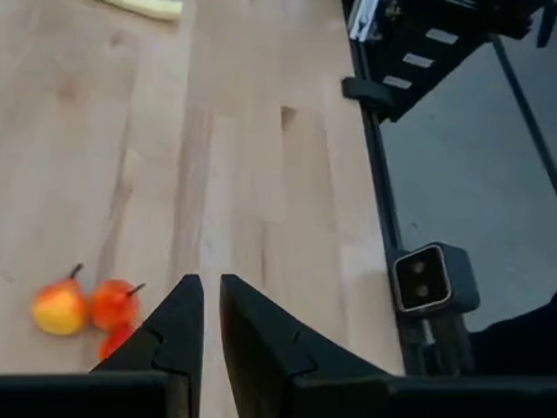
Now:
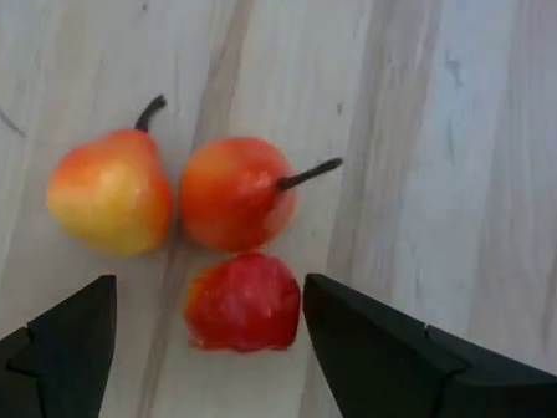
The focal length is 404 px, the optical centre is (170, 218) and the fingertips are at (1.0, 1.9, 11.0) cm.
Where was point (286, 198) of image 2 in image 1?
[132, 300]
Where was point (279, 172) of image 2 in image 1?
[128, 291]
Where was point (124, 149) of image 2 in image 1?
[66, 286]
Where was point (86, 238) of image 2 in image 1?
[48, 326]
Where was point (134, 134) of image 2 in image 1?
[69, 280]
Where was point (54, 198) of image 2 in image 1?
[34, 309]
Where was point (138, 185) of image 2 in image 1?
[72, 300]
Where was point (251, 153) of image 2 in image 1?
[119, 285]
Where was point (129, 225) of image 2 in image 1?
[68, 316]
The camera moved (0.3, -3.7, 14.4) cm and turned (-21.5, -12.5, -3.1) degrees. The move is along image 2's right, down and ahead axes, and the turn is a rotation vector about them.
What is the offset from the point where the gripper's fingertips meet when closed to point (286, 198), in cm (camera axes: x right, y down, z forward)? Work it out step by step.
Match in image 1: (132, 300)
Lens distortion: small
Corrected for the turn = (132, 300) rotated by (21.5, 12.5, 3.1) degrees = (221, 146)
Shift in x = 221 - 286 = -65 px
Pixels from centre = 221 - 170 = 51 px
Depth = (focal length * move right - pixels from centre * move ahead) / shift = (404 * 0.3 - 51 * 14.4) / (-65) = (121.2 - 734.4) / (-65) = -613.2 / (-65) = 9.4 cm
Right of the camera = (x - centre x) * depth / focal length = (286 - 170) * 9.4 / 404 = 2.7 cm
Down from the camera = (y - centre y) * depth / focal length = (198 - 218) * 9.4 / 404 = -0.5 cm
From the fingertips = (right, down, depth) - fingertips = (2.7, -0.5, 9.4) - (1.0, 1.9, 11.0) = (1.7, -2.4, -1.6) cm
Would the fingertips close on that exact spot? no
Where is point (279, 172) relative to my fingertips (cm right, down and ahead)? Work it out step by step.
Match in image 1: (128, 291)
Lens distortion: small
Corrected for the turn = (128, 291) rotated by (21.5, 12.5, 3.1) degrees = (218, 137)
Shift in x = 218 - 279 = -61 px
Pixels from centre = 218 - 170 = 48 px
Depth = (focal length * move right - pixels from centre * move ahead) / shift = (404 * 0.3 - 48 * 14.4) / (-61) = (121.2 - 691.2) / (-61) = -570 / (-61) = 9.3 cm
Right of the camera = (x - centre x) * depth / focal length = (279 - 170) * 9.3 / 404 = 2.5 cm
Down from the camera = (y - centre y) * depth / focal length = (172 - 218) * 9.3 / 404 = -1.1 cm
From the fingertips = (right, down, depth) - fingertips = (2.5, -1.1, 9.3) - (1.0, 1.9, 11.0) = (1.5, -3.0, -1.7) cm
Would the fingertips close on that exact spot? no
